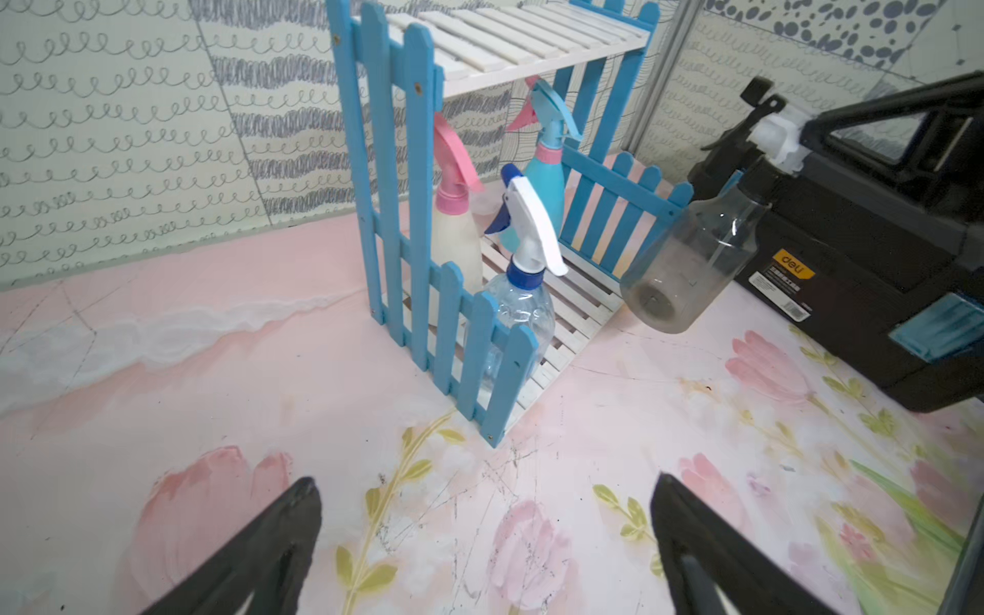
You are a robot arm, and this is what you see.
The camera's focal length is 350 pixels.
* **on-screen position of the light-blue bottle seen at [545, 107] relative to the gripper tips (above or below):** above
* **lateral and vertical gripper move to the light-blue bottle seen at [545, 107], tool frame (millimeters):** 66 right / 92 up
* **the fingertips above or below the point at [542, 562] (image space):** above
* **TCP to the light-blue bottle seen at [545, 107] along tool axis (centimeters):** 36.6
